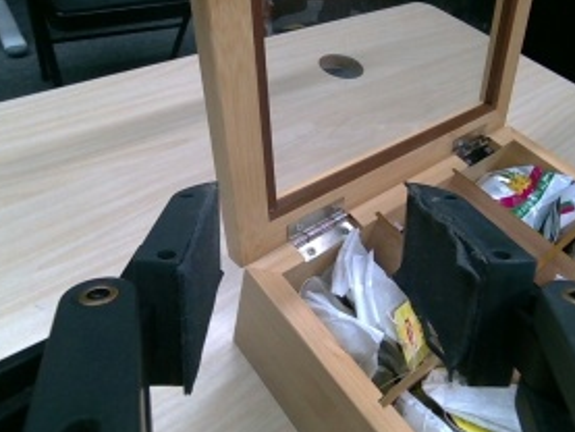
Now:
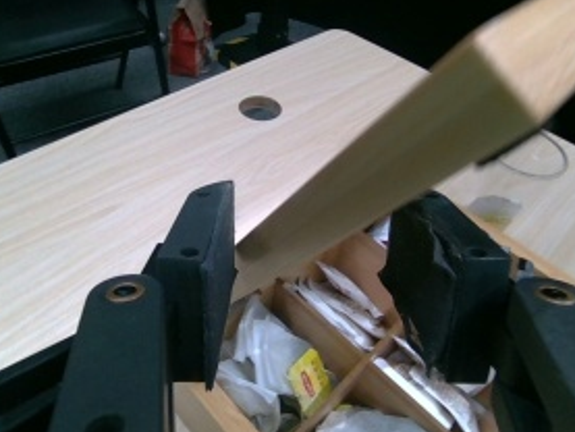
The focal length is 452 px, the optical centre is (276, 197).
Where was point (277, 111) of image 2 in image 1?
[358, 71]
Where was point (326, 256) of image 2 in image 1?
hidden
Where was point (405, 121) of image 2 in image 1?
moved
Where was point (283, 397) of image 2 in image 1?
[385, 343]
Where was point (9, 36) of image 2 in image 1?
out of view
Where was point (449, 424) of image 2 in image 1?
out of view
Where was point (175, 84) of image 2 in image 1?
hidden
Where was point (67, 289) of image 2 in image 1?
[133, 212]
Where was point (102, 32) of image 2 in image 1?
out of view
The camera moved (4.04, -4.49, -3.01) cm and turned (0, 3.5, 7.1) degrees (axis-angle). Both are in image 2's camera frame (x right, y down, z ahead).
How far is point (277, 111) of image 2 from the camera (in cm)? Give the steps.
In image 1: (358, 71)
Lens distortion: small
Without the rotation = (358, 71) rotated by (0, -3.5, -7.1) degrees = (314, 65)
Shift in y = 65 − 111 = -46 px
Pixels from centre = 65 − 197 = -132 px
Depth = (focal length × move down − pixels from centre × move ahead) / shift = (452 × (-4.49) − (-132) × (-3.01)) / (-46) = (-2029.48 − 397.32) / (-46) = -2426.8 / (-46) = 52.8 cm
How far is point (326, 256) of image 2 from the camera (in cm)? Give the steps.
In image 1: hidden, so can't triangulate
Estimated depth ≈ 30.3 cm
